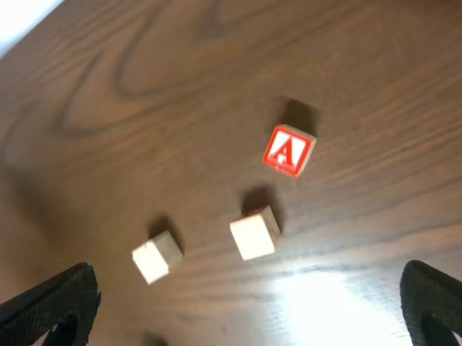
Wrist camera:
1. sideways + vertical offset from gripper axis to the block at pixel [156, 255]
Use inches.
Go 3.2 in left and 4.6 in down.
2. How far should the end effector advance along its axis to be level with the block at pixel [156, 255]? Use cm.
Roughly 15.6 cm ahead of the tips.
